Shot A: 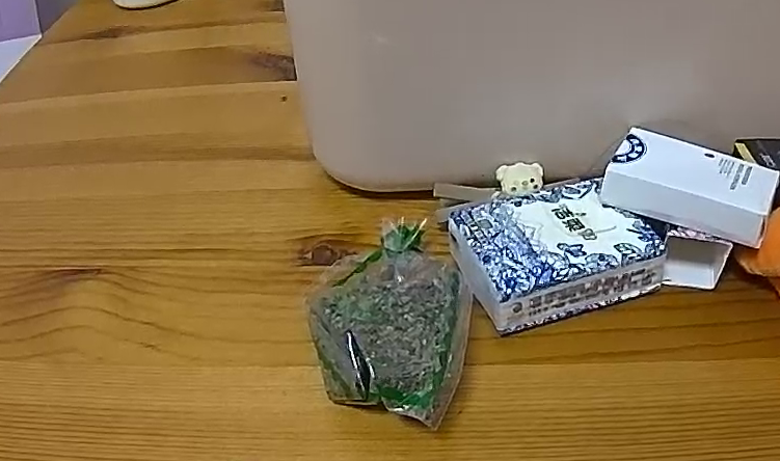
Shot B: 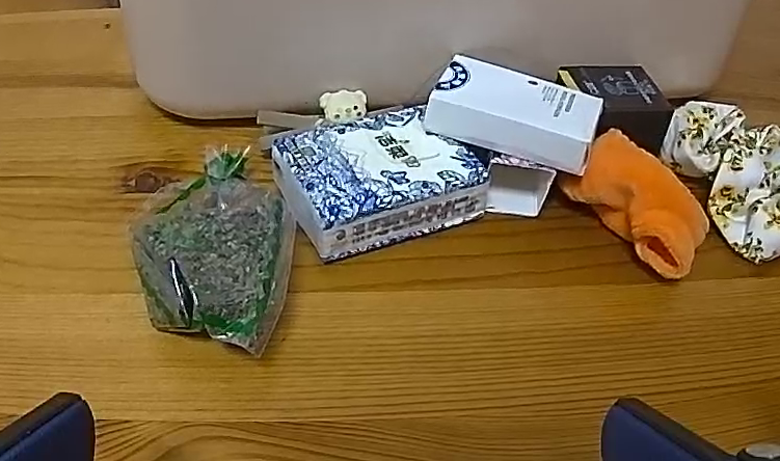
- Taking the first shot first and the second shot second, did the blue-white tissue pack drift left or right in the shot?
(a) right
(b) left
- (b) left
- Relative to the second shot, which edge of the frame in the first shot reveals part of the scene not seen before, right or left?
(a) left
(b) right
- (a) left
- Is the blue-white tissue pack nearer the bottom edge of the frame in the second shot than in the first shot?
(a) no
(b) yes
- (a) no
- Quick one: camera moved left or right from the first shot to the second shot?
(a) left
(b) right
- (b) right
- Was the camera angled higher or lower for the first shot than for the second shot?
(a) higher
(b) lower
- (a) higher
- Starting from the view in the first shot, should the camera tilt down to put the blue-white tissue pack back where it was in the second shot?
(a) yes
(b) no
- (a) yes
